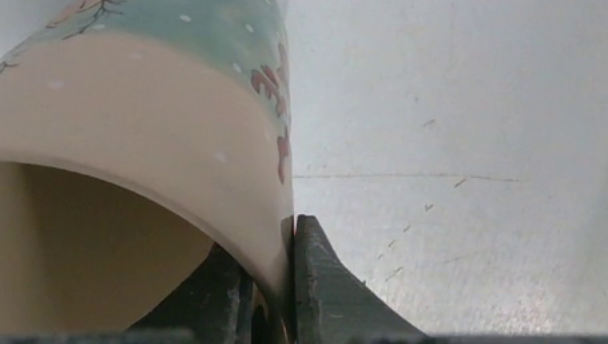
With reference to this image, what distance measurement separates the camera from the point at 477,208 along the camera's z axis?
28.3cm

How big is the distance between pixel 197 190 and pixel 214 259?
1.4 centimetres

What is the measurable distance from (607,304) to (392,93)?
18.9 cm

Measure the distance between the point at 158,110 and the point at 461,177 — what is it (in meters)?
0.195

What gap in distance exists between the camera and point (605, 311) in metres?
0.330

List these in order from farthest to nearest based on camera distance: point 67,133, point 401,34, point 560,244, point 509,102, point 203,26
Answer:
point 560,244
point 509,102
point 401,34
point 203,26
point 67,133

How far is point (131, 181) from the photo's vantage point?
3.58 inches

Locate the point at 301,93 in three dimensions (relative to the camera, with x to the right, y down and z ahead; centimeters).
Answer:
(-0.1, -3.3, 24.2)

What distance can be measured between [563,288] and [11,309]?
0.278 m

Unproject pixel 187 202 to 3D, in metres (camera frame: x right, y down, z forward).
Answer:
(-0.019, 0.005, 0.095)

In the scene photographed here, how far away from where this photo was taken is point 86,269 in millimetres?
157

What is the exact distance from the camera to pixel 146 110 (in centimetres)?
10.4

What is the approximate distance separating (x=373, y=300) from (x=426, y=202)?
19.5cm

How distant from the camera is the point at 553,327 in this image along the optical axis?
1.092 feet

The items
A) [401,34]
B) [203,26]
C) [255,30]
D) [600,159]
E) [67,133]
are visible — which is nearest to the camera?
[67,133]

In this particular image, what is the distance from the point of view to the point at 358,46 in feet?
0.765

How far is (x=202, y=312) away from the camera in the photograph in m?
0.082

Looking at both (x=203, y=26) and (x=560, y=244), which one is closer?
(x=203, y=26)

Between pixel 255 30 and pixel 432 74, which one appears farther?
pixel 432 74

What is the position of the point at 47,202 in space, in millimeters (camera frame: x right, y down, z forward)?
(-72, 9, 160)

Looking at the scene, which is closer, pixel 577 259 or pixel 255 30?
pixel 255 30

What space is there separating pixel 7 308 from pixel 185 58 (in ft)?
0.252

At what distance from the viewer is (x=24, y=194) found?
15.5 centimetres
